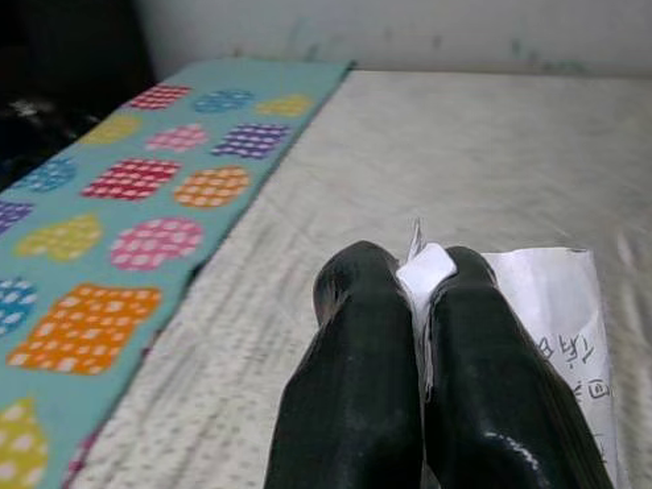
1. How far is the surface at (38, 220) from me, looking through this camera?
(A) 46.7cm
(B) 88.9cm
B
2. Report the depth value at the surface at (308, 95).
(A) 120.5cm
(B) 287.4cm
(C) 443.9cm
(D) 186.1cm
A
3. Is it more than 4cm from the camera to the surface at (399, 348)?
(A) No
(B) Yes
B
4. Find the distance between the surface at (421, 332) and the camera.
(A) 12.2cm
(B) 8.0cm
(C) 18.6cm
B
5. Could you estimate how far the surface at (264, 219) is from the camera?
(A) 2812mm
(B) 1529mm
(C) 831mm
C
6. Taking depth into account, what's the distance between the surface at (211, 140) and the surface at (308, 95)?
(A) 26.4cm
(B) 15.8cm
A
